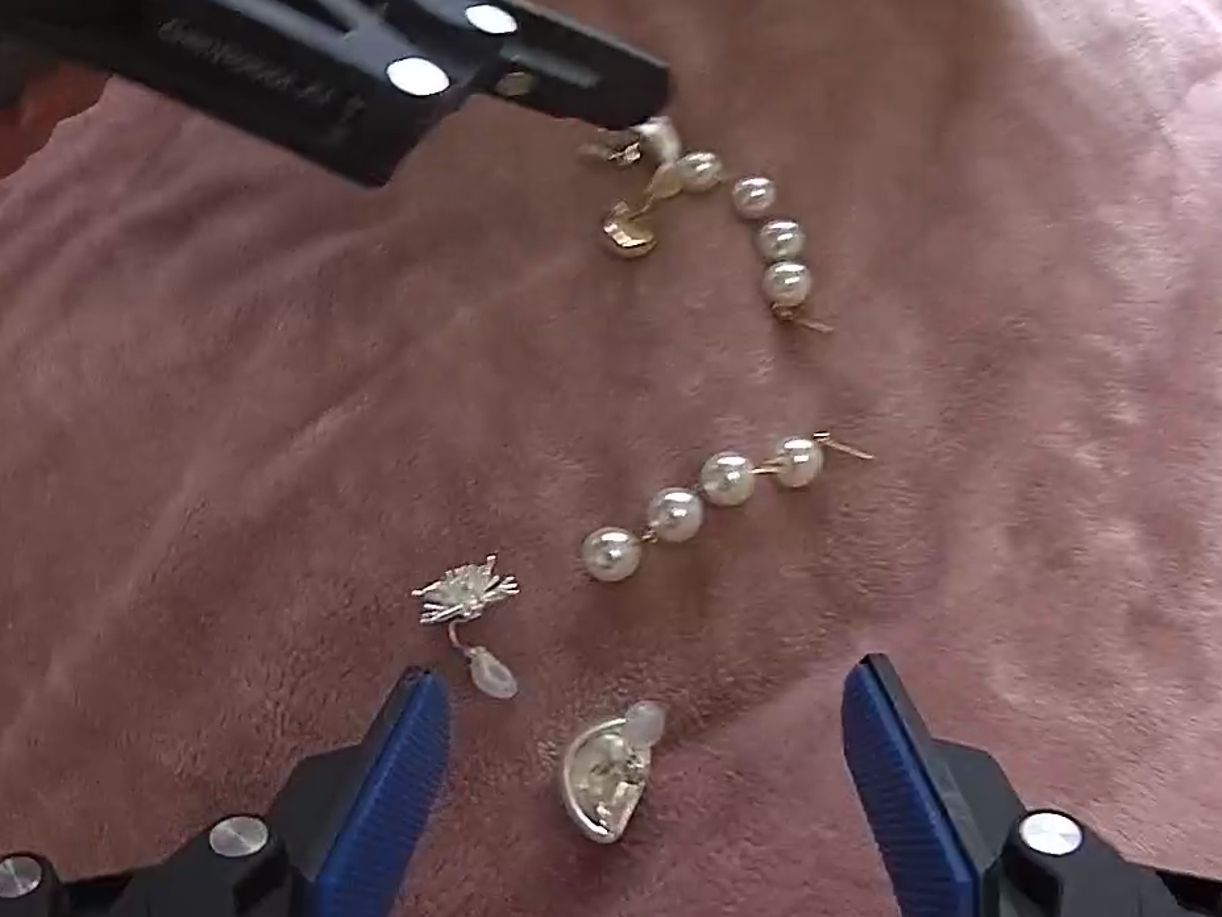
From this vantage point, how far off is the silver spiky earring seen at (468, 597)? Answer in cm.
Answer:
The silver spiky earring seen at (468, 597) sits about 16.3 centimeters away.
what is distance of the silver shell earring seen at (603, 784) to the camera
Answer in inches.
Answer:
Somewhere near 5.9 inches.
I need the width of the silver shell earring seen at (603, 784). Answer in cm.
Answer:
I'd put it at 1.8 centimeters.
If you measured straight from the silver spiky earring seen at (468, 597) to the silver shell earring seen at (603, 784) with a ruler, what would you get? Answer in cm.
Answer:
roughly 4.7 centimeters
